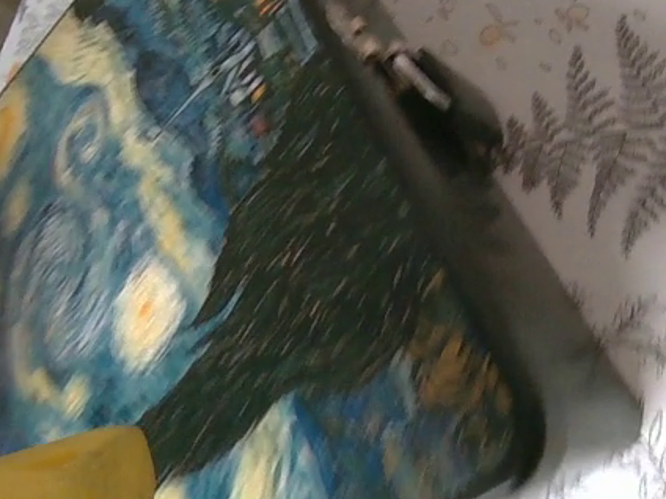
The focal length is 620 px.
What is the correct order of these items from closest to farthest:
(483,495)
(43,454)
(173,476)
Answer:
1. (43,454)
2. (483,495)
3. (173,476)

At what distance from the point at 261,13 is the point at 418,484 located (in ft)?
0.44

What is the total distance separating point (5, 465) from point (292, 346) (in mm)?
68

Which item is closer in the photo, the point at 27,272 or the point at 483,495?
the point at 483,495

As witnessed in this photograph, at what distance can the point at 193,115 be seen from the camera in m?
0.19

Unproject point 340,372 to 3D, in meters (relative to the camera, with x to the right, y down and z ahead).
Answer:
(0.002, 0.026, 0.134)

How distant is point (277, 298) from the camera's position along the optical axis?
0.493 ft

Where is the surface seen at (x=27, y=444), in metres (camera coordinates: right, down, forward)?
(-0.095, 0.061, 0.206)

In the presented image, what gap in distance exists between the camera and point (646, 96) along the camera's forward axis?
0.18 m

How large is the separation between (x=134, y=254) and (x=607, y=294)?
0.14 metres

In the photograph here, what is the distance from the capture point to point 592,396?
179mm

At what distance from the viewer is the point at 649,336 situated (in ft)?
0.56

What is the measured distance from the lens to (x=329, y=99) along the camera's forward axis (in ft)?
0.50

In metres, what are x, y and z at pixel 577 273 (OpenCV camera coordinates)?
(0.078, 0.008, 0.190)

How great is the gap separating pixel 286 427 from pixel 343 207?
0.05m

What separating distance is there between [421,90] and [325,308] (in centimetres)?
7.9

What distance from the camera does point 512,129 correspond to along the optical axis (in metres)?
0.21

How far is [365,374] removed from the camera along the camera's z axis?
0.13 metres

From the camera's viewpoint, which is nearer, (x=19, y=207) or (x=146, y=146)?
(x=146, y=146)

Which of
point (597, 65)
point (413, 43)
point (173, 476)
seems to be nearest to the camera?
point (173, 476)

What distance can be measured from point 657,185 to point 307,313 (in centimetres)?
11.6

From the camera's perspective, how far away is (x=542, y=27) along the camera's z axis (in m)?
0.21

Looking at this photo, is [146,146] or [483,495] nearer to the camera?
[483,495]
